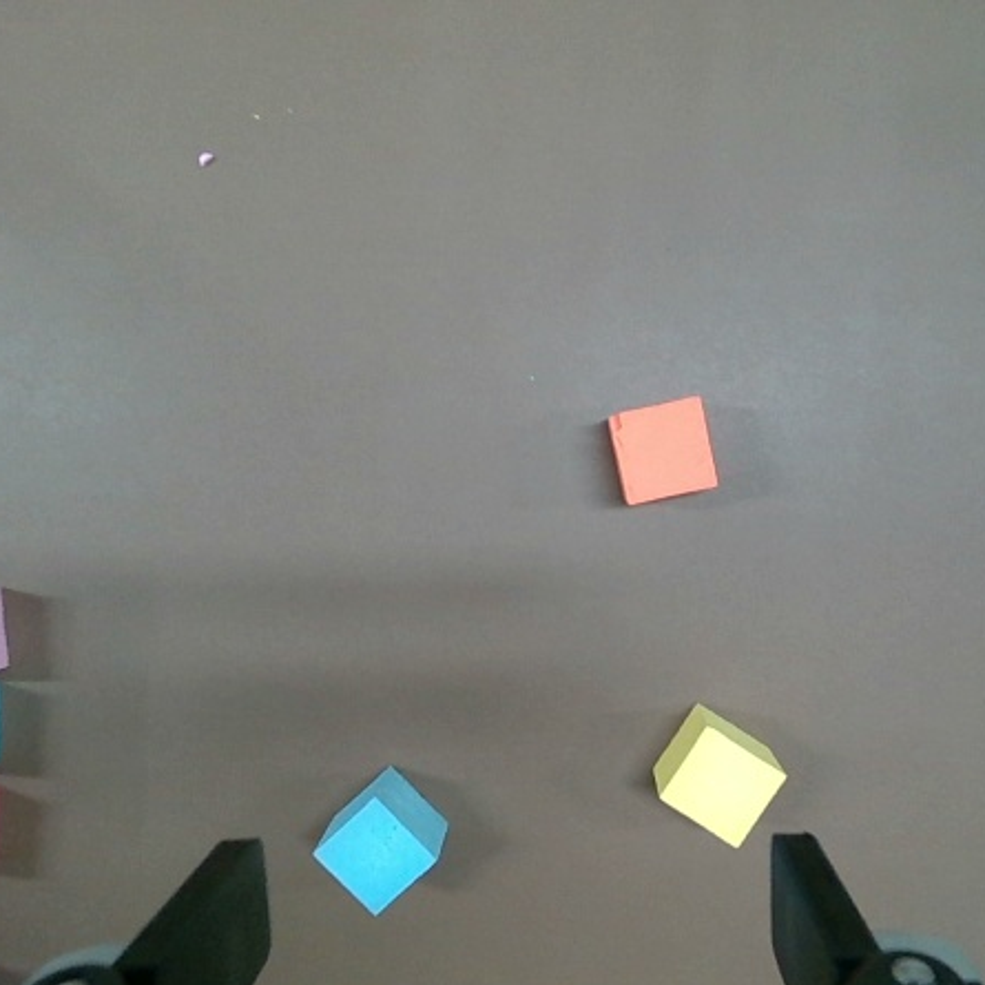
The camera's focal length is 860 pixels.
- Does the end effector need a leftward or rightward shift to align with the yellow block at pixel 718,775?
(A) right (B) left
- A
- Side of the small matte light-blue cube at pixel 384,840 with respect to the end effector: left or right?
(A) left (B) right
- A
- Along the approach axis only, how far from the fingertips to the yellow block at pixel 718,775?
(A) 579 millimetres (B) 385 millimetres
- B
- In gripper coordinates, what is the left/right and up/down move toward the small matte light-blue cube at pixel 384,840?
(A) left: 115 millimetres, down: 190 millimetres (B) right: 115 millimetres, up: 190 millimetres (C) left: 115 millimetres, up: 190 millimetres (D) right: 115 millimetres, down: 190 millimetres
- A
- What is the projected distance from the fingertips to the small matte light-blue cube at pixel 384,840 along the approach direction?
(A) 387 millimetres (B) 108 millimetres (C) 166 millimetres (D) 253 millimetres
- A
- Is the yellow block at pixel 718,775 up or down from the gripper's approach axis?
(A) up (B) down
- B
